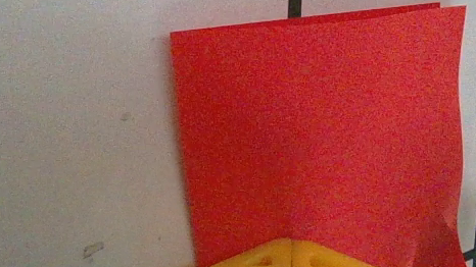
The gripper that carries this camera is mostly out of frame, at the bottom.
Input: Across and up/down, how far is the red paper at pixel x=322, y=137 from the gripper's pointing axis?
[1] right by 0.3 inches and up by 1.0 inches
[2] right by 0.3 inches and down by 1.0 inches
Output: [1]
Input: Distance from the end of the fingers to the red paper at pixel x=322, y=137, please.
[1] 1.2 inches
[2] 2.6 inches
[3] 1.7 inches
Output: [1]
